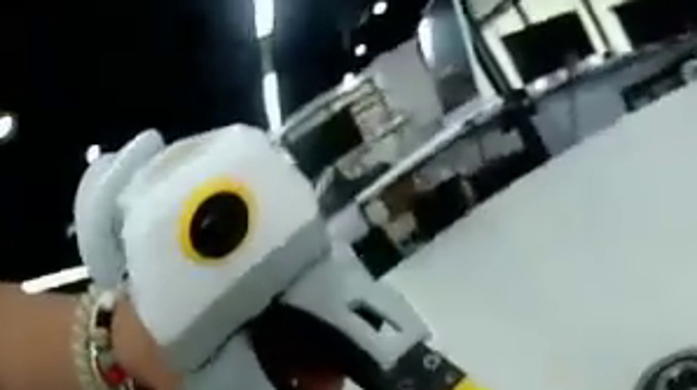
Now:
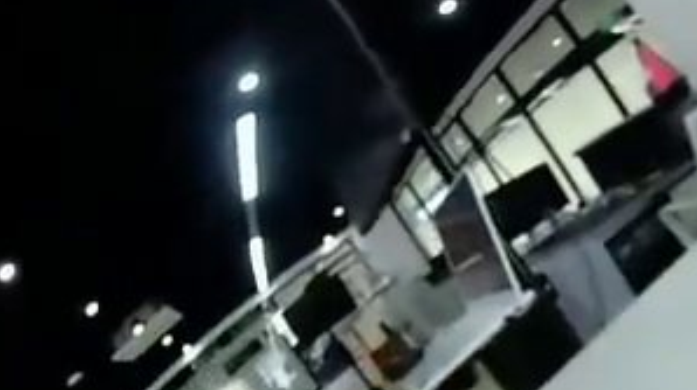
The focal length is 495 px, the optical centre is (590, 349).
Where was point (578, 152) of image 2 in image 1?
[614, 8]
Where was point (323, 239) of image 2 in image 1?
[343, 77]
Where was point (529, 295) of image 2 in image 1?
[496, 103]
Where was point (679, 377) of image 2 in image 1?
[627, 183]
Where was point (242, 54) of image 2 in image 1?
out of view
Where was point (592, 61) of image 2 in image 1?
out of view
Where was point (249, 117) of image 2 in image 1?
out of view
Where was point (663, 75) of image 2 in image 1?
out of view
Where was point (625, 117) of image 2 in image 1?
out of view
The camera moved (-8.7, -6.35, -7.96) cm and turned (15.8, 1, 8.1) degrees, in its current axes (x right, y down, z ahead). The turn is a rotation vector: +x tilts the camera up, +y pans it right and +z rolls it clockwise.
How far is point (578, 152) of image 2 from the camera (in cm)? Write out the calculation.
In image 1: (614, 8)
Lens distortion: too large to triangulate
Estimated depth ~ 384.9 cm
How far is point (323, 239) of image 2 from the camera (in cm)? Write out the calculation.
In image 1: (343, 77)
Lens distortion: too large to triangulate
Estimated depth ~ 545.9 cm
